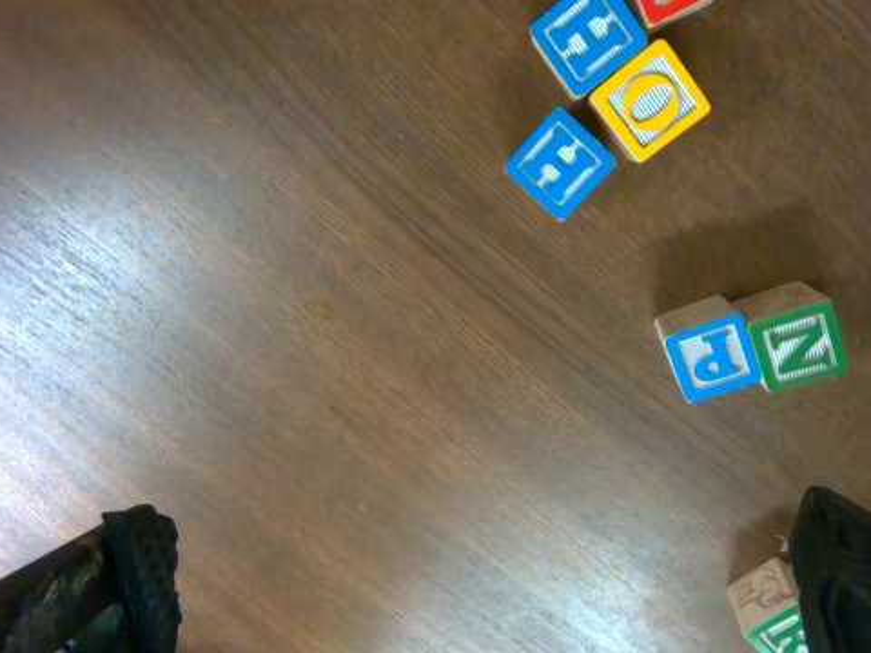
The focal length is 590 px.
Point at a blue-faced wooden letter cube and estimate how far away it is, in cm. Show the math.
Location: (559, 165)
Endpoints: (532, 194), (589, 133)
Size in pixels = √((589 - 532)² + (194 - 133)²) = 83 px
Physical size ≈ 2.9 cm
Distance = focal length × physical size / size in pixels = 590 × 2.9 / 83 = 20.6 cm
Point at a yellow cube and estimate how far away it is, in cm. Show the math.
Location: (648, 100)
Endpoints: (612, 129), (686, 74)
Size in pixels = √((686 - 612)² + (129 - 74)²) = 92 px
Physical size ≈ 3.0 cm
Distance = focal length × physical size / size in pixels = 590 × 3.0 / 92 = 19.2 cm
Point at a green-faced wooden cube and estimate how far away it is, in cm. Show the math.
Location: (793, 323)
Endpoints: (778, 287), (809, 381)
Size in pixels = √((809 - 778)² + (381 - 287)²) = 99 px
Physical size ≈ 4.0 cm
Distance = focal length × physical size / size in pixels = 590 × 4.0 / 99 = 23.8 cm
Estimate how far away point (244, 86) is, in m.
0.26
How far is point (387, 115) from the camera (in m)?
0.25
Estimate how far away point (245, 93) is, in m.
0.26
